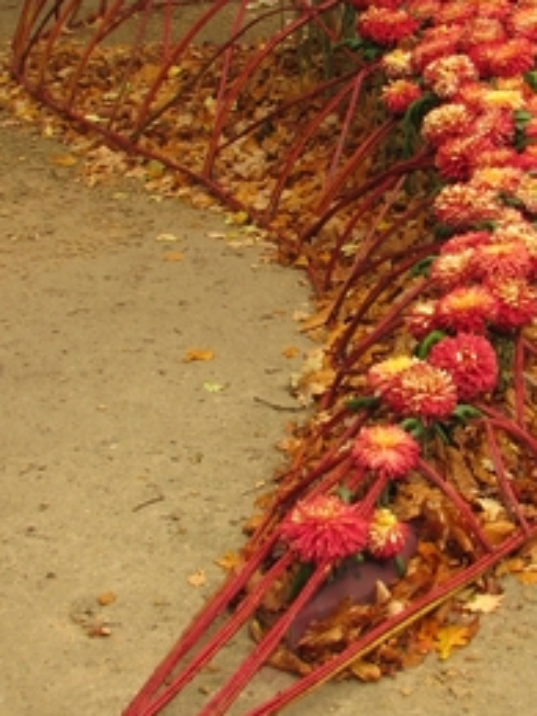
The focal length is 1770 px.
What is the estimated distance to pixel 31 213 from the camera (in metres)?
6.76

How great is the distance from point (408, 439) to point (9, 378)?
1700mm

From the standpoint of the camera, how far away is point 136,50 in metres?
7.70

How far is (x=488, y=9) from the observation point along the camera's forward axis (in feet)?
19.7

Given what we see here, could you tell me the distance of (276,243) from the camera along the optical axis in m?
6.36

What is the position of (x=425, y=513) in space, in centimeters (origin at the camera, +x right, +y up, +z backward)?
(35, -35, -397)

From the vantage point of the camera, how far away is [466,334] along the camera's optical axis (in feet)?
13.6

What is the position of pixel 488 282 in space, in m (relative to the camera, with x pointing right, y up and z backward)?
(0.54, 0.19, -4.30)

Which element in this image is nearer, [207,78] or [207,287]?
[207,287]

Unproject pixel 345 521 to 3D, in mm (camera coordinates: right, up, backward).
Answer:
(158, -335, -3609)

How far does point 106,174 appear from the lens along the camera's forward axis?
7250mm

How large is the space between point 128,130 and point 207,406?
3.08 metres

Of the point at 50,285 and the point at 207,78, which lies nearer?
the point at 50,285

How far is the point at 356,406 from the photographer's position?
408cm

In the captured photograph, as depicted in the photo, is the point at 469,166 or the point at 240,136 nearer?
the point at 469,166

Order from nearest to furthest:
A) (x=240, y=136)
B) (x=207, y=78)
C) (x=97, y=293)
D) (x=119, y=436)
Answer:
(x=119, y=436)
(x=97, y=293)
(x=240, y=136)
(x=207, y=78)

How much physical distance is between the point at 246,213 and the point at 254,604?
3.20 metres

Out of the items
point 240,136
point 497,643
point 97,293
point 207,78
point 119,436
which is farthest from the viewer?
point 207,78

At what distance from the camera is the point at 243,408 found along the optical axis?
192 inches

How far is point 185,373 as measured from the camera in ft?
16.9

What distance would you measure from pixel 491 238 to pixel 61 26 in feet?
14.3

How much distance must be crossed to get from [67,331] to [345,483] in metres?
1.87

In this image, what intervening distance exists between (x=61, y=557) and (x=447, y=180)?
5.93 ft
